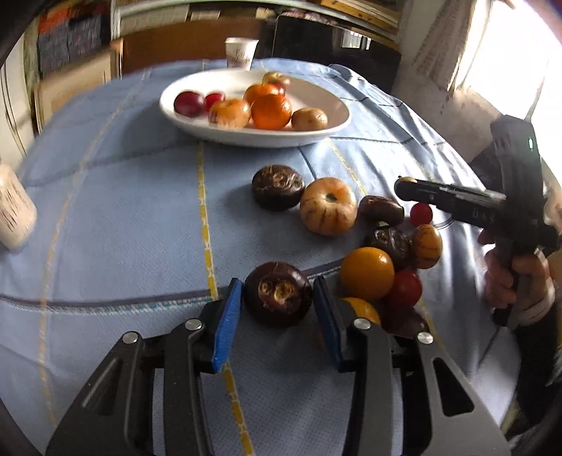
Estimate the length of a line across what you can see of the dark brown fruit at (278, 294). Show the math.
Real size ≈ 3.8 cm
Opposite edges: (278, 262), (278, 327)
Size in pixels = 327 − 262 = 65 px
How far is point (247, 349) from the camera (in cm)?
11.3
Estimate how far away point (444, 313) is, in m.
0.140
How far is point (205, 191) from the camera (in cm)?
17.5
